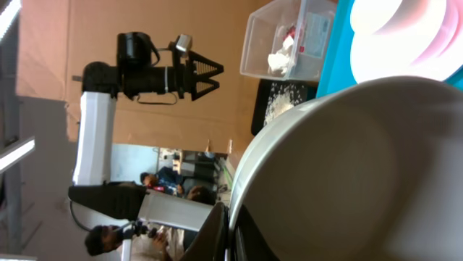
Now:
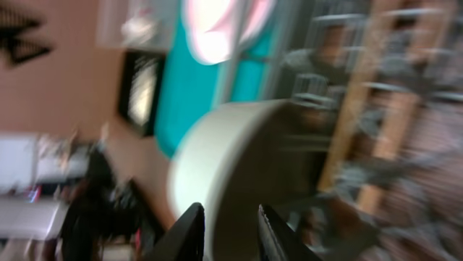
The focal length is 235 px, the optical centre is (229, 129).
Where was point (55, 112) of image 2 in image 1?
[195, 126]
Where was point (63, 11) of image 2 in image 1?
[208, 44]
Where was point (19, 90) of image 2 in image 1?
[174, 109]
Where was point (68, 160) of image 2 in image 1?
[182, 162]
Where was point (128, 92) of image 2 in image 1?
[262, 112]
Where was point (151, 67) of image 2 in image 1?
[292, 93]
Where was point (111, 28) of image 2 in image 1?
[252, 58]
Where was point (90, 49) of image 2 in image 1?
[224, 74]
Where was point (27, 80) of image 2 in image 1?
[179, 101]
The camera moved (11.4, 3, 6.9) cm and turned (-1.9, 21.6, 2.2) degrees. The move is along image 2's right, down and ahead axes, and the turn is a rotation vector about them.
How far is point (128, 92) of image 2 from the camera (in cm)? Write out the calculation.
In image 1: (262, 112)
Lens distortion: small
Corrected for the turn = (262, 112) rotated by (1.9, -21.6, -2.2) degrees = (171, 104)
Parallax in x = 171 - 128 = 43 px
Pixels from centre = 171 - 229 = -58 px
Depth = (focal length · move right - pixels from centre · move ahead) / parallax = (235 · 11.4 - (-58) · 6.9) / 43 = (2679 - (-400.2)) / 43 = 3079.2 / 43 = 71.6 cm
